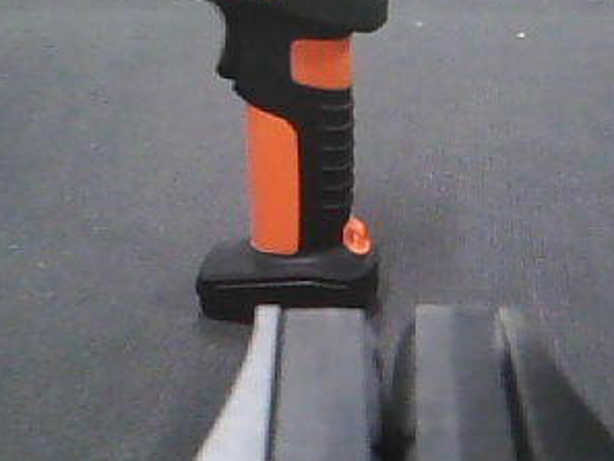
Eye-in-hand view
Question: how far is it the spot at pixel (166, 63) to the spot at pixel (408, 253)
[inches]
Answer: About 14.3 in.

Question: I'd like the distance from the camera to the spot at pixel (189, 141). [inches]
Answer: Close to 25.6 in.

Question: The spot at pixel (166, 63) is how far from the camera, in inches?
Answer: Looks like 31.4 in.

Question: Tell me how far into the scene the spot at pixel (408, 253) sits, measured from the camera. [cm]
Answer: Estimated at 50.3 cm.

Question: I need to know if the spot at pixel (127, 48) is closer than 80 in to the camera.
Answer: yes

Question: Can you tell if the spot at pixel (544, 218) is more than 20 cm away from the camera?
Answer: yes

